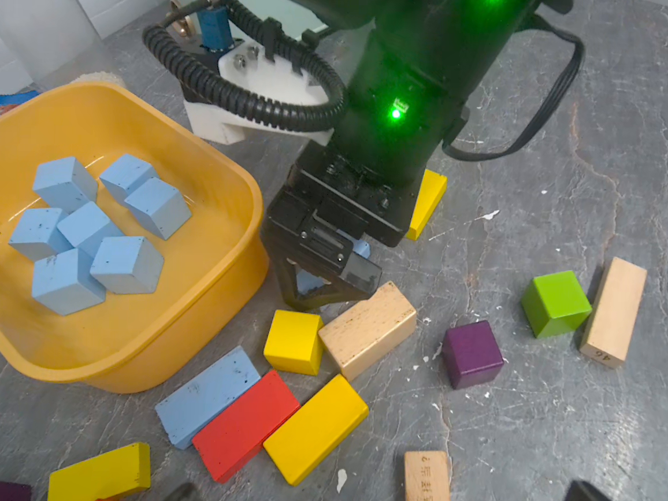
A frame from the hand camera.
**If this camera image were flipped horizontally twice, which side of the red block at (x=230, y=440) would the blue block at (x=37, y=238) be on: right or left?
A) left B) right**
A

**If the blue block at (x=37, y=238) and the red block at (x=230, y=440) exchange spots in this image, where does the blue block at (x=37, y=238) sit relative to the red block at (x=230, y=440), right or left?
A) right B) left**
A

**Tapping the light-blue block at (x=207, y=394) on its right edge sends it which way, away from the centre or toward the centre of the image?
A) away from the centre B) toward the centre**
A

